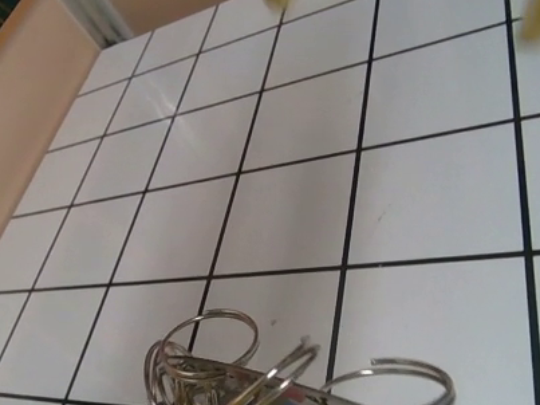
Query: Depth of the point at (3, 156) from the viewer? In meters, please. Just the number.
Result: 0.621
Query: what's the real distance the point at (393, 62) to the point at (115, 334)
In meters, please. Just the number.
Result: 0.303
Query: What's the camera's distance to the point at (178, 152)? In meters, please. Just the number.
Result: 0.499
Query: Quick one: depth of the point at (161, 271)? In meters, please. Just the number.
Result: 0.406
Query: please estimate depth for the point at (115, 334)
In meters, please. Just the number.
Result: 0.385
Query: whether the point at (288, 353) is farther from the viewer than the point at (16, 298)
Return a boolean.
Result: false
